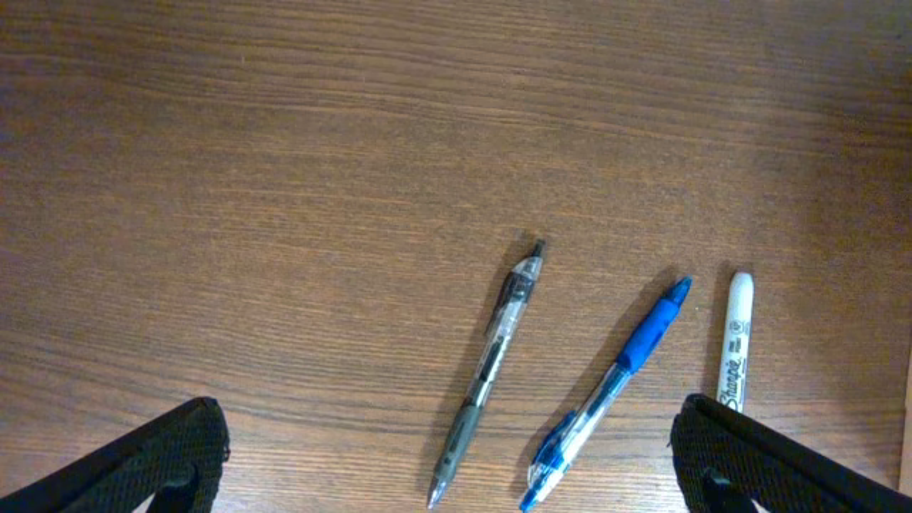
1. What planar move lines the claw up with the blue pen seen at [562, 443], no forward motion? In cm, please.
Approximately 5.3 centimetres right and 11.3 centimetres down.
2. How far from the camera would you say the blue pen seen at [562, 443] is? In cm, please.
Estimated at 23.1 centimetres.
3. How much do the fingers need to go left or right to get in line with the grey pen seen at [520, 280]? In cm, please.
Something like 3.3 centimetres right.
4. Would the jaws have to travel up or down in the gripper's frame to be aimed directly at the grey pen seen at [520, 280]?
You'd move down.
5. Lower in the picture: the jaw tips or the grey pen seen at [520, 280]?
In the picture, the jaw tips appear lower than the grey pen seen at [520, 280].
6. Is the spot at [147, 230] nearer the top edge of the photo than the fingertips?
Yes.
